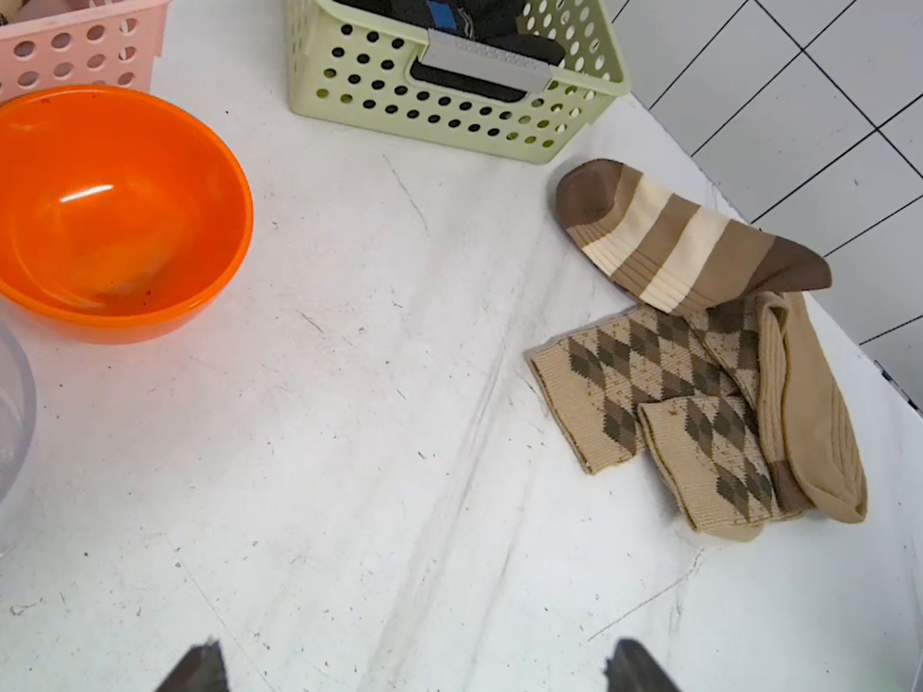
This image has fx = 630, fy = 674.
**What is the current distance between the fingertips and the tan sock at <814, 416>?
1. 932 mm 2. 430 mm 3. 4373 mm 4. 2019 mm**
2. 430 mm

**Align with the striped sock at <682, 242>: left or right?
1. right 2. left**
1. right

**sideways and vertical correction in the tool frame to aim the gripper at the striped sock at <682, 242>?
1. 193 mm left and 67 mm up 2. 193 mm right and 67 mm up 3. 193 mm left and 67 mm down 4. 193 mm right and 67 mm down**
4. 193 mm right and 67 mm down

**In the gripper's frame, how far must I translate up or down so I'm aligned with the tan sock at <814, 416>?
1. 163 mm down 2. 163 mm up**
1. 163 mm down

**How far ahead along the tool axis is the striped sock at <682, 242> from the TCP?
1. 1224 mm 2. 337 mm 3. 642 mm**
2. 337 mm

